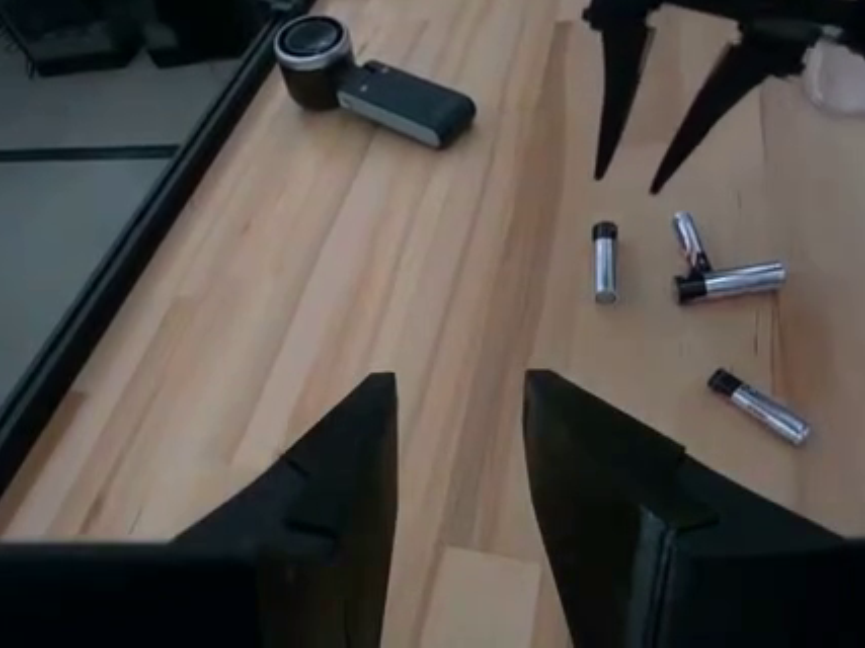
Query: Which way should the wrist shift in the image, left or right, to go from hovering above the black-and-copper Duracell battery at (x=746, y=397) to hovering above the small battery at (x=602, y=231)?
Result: Left.
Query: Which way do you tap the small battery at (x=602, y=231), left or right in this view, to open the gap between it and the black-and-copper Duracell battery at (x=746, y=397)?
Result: Left.
